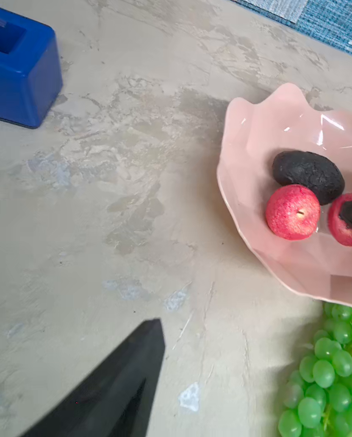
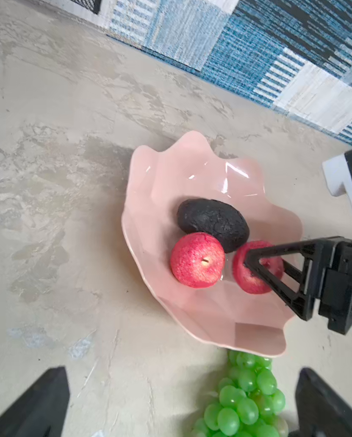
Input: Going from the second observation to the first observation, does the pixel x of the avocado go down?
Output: no
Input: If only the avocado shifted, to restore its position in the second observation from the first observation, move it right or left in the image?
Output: left
